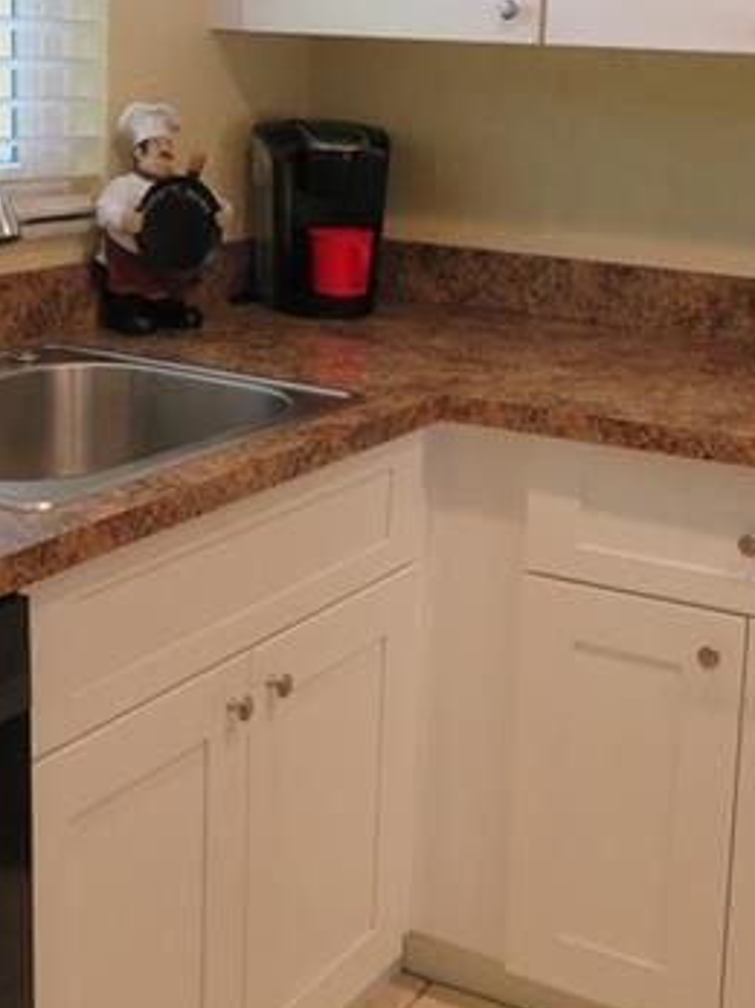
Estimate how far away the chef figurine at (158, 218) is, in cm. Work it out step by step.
Edge pixels: (158, 102), (158, 333)
Physical span: about 34.0 cm
Span in the image = 333 - 102 = 231 px
Focal length: about 1550 px
Distance = focal length * physical span / span in the image = 1550 * 34.0 / 231 = 228.1 cm
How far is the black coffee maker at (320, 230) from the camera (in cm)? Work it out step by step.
Edge pixels: (320, 119), (320, 316)
Physical span: about 31.4 cm
Span in the image = 316 - 119 = 197 px
Distance = focal length * physical span / span in the image = 1550 * 31.4 / 197 = 247.1 cm
